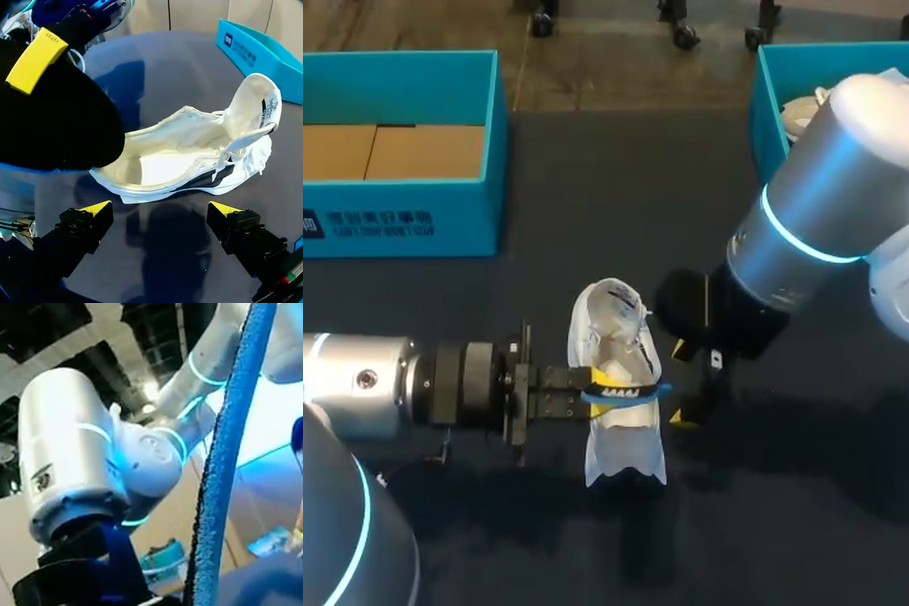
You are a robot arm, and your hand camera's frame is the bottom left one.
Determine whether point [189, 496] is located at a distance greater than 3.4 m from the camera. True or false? false
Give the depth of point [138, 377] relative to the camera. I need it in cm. 634.5 cm
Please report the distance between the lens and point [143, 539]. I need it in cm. 245.1 cm
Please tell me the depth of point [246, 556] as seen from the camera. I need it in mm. 2024 mm
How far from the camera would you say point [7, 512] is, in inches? 97.1 in
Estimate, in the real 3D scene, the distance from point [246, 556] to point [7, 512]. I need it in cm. 227.5 cm
